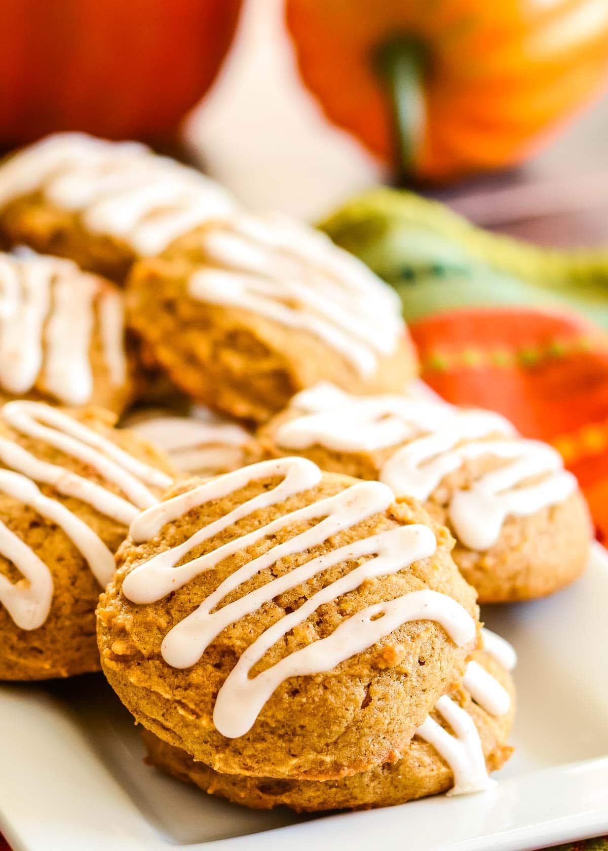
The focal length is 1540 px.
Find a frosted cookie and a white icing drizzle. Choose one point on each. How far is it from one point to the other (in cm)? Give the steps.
Frosted cookie: at (285, 621), depth ≈ 23.9 cm
White icing drizzle: at (330, 521), depth ≈ 24.9 cm
Difference across the image ≈ 1.6 cm
Depth difference = 24.9 - 23.9 = 1.0 cm
Distance = √(difference across the image² + depth difference²) = √(1.6² + 1.0²) = 1.9 cm
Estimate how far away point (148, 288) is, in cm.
33.8
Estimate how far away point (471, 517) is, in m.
0.286
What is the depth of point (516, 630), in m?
0.303
